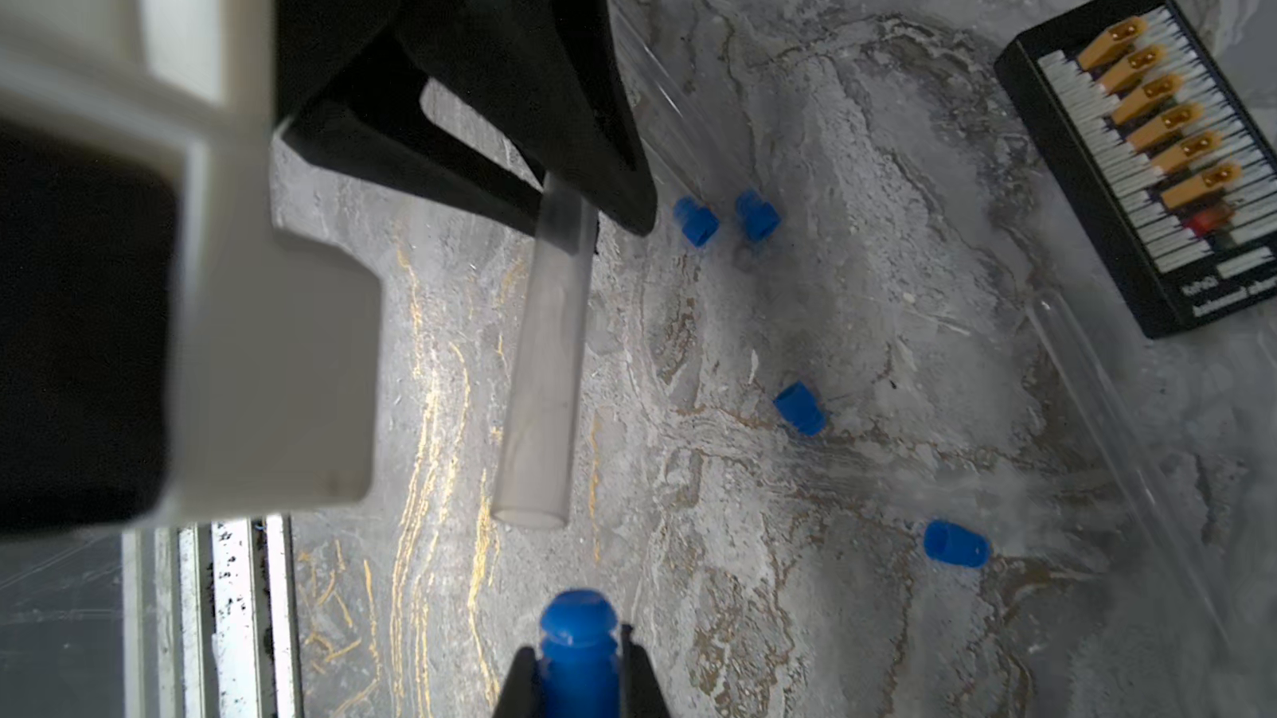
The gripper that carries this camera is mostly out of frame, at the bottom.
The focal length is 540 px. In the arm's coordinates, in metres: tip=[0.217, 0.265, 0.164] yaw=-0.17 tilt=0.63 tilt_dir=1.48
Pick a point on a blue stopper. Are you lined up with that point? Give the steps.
Blue stopper: at (580, 691)
Going straight down, the gripper lands at: (599, 683)
Offset right in the picture ≈ -0.001 m
Offset up in the picture ≈ 0.003 m
Picture right, in the arm's axes = (cos(yaw), sin(yaw)) = (cos(-0.17), sin(-0.17)) = (0.986, -0.169)
Picture up, in the arm's axes = (-sin(yaw), cos(yaw)) = (0.169, 0.986)
Move = offset right × picture right + offset up × picture up = -0.001 × (0.986, -0.169) + 0.003 × (0.169, 0.986) = (0.000, 0.003) m
Target = tip + move = (0.217, 0.265) + (0.000, 0.003) = (0.217, 0.268) m
Length of the move = √(0.000² + 0.003²) = 0.003 m
Lined up (within 0.02 m)? 0.003 < 0.02, so yes
